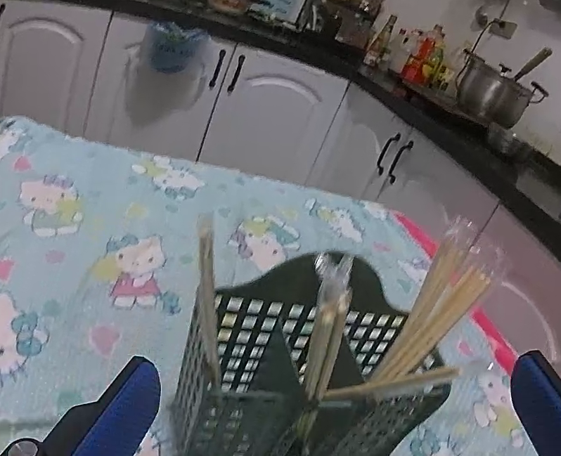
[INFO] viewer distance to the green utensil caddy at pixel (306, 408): 247 millimetres
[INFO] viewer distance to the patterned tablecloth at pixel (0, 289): 337 millimetres
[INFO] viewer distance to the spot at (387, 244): 685 millimetres
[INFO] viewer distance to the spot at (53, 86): 1195 millimetres
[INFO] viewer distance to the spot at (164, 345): 366 millimetres
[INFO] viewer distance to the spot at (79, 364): 311 millimetres
